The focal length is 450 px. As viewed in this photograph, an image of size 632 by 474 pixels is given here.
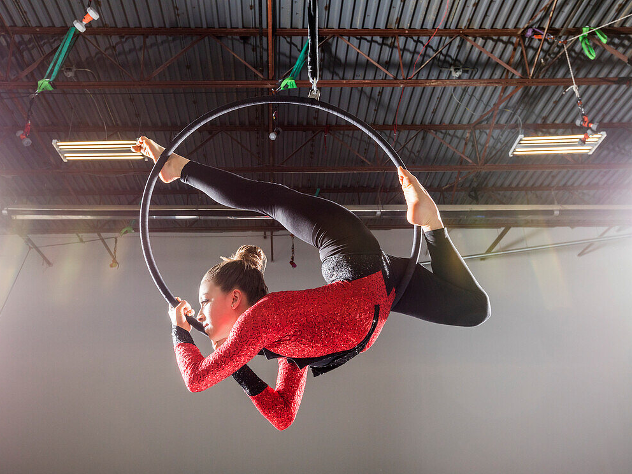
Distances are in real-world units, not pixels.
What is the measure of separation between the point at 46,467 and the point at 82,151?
527cm

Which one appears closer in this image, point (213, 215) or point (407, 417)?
point (213, 215)

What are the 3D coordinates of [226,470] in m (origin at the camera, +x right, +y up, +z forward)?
(-1.42, -3.71, 7.18)

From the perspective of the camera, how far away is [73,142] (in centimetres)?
506

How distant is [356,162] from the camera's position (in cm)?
713

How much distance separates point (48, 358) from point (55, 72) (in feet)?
17.3

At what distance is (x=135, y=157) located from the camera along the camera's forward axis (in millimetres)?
5436

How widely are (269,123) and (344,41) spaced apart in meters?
1.47

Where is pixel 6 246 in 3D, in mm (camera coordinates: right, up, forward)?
(-5878, -176, 8493)

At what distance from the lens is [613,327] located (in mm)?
8280

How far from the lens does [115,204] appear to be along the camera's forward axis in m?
7.98

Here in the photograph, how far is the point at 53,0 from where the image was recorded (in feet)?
15.0

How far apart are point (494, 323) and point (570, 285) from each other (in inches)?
66.2

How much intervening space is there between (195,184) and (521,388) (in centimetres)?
775

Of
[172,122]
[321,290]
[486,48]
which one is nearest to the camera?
[321,290]

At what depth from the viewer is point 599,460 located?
7.56 m

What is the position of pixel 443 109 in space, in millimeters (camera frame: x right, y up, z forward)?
(1716, 1727, 6177)

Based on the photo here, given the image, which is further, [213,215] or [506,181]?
[506,181]

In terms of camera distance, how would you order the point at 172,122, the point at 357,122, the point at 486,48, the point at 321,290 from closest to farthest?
the point at 321,290
the point at 357,122
the point at 486,48
the point at 172,122

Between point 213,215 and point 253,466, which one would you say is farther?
point 253,466

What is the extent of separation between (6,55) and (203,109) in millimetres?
2297

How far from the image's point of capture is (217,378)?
55.7 inches

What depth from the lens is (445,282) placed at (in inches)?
62.8
